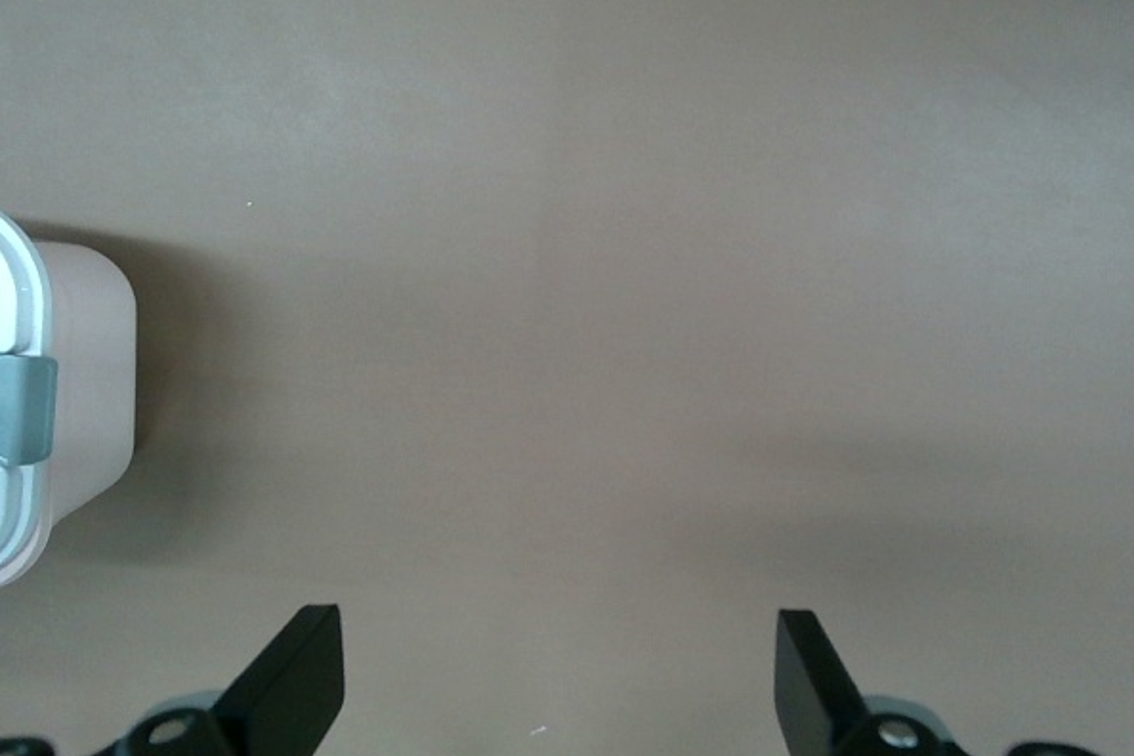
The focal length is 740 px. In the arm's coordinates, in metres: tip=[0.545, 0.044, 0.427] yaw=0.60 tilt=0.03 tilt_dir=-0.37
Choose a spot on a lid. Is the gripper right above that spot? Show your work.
Lid: pixel (27, 367)
Spot straight below the gripper: (589, 361)
Offset right in the image ≈ -0.322 m
Offset up in the image ≈ 0.022 m
Image right, in the arm's axes = (cos(yaw), sin(yaw)) = (cos(0.60), sin(0.60)) = (0.825, 0.565)
Image up, in the arm's axes = (-sin(yaw), cos(yaw)) = (-0.565, 0.825)
Move = offset right · image right + offset up · image up = -0.322 · (0.825, 0.565) + 0.022 · (-0.565, 0.825) = (-0.278, -0.164) m
Target = tip + move = (0.545, 0.044) + (-0.278, -0.164) = (0.267, -0.120) m
Distance to move = √((-0.278)² + (-0.164)²) = 0.323 m
Lined up (within 0.02 m)? 0.323 ≥ 0.02, so no
